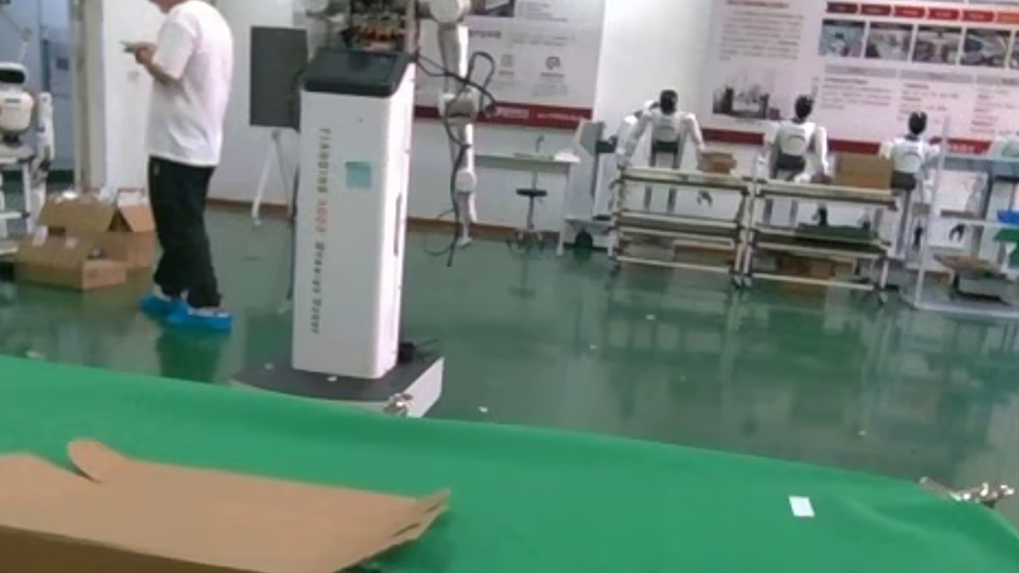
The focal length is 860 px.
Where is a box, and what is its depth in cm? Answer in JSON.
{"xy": [858, 169], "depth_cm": 569.1}
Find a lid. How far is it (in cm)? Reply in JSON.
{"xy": [226, 519], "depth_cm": 57.0}
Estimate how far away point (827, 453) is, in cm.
303.5
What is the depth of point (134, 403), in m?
0.82
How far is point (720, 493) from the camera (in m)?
0.71
